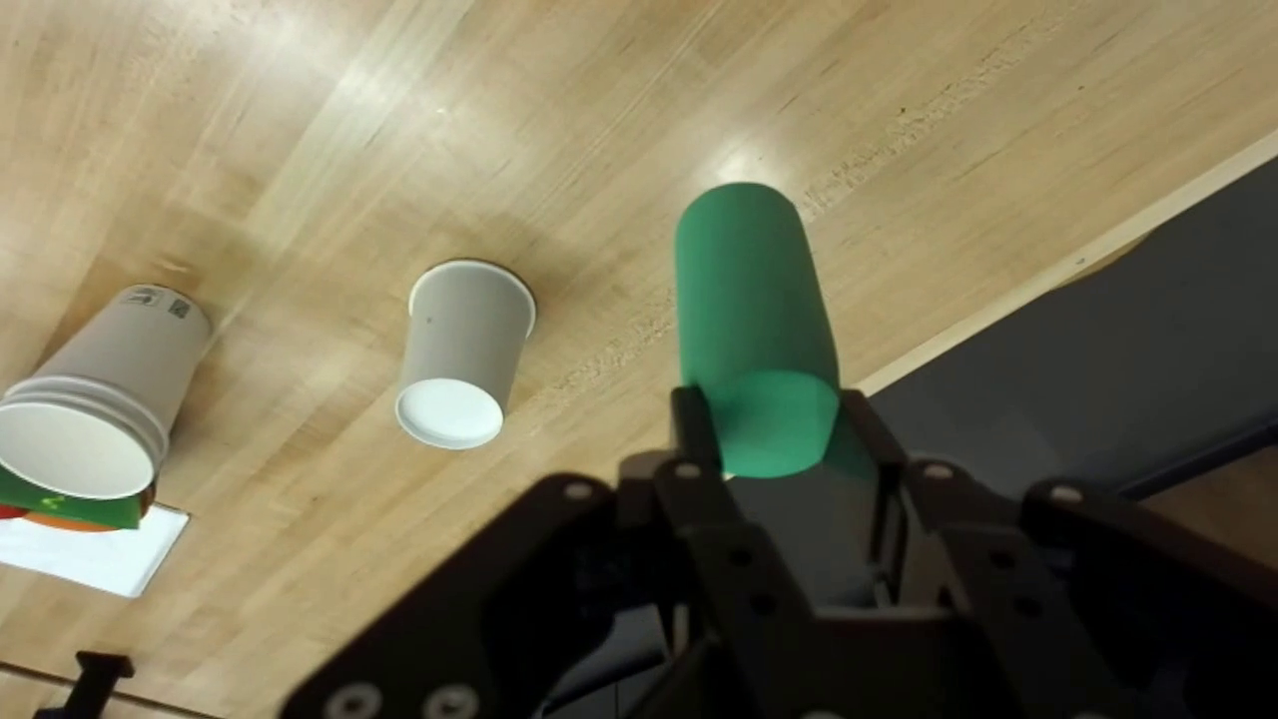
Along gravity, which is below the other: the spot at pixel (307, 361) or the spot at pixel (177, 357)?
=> spot at pixel (307, 361)
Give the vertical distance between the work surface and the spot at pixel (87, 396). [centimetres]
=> 10.0
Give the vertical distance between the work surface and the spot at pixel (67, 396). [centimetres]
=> 10.3
